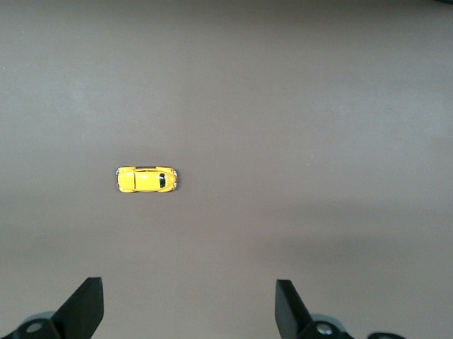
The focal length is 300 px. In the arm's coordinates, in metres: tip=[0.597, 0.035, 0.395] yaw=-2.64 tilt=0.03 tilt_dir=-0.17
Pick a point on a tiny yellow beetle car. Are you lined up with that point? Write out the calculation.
Tiny yellow beetle car: at (159, 179)
Spot straight below the gripper: (208, 190)
Error right in the picture: about -0.086 m
Error up in the picture: about 0.024 m
Picture right, in the arm's axes = (cos(yaw), sin(yaw)) = (cos(-2.64), sin(-2.64)) = (-0.877, -0.481)
Picture up, in the arm's axes = (-sin(yaw), cos(yaw)) = (0.481, -0.877)
Move = error right * picture right + error up * picture up = -0.086 * (-0.877, -0.481) + 0.024 * (0.481, -0.877) = (0.087, 0.020) m
New position = tip + move = (0.597, 0.035) + (0.087, 0.020) = (0.684, 0.055) m
Distance to move = sqrt(0.087^2 + 0.020^2) = 0.089 m
Lined up (within 0.02 m)? 0.089 >= 0.02, so no
